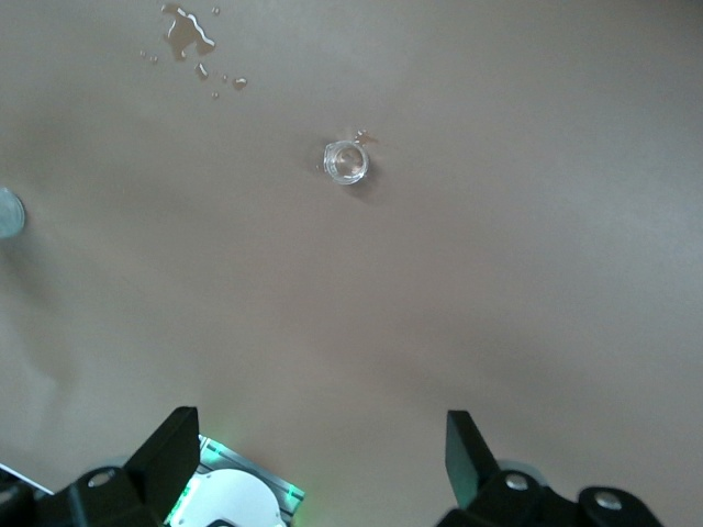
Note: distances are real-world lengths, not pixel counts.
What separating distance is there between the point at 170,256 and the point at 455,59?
453 mm

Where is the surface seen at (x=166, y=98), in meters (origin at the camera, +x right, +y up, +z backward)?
(-0.242, 0.216, -0.545)

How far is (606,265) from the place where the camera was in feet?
1.730

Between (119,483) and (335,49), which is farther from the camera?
(335,49)

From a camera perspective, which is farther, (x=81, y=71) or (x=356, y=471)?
(x=356, y=471)

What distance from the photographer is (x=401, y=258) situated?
0.558 metres

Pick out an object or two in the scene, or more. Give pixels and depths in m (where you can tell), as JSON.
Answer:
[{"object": "small clear glass", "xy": [347, 163]}, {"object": "wet spill", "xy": [188, 34], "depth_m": 0.522}]

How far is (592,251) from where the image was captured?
0.526 metres

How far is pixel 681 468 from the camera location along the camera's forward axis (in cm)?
58.2

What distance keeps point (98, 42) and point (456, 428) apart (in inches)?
25.06

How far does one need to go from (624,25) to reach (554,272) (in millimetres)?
286

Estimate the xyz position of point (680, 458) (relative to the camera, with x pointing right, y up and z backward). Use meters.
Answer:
(0.448, -0.265, -0.579)

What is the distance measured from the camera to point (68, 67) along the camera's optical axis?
551 millimetres

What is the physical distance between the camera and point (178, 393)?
655 mm

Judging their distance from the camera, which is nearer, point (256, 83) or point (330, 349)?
point (256, 83)

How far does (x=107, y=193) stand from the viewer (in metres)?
0.588

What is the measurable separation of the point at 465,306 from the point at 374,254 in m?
0.140

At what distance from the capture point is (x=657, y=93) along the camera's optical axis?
0.474m
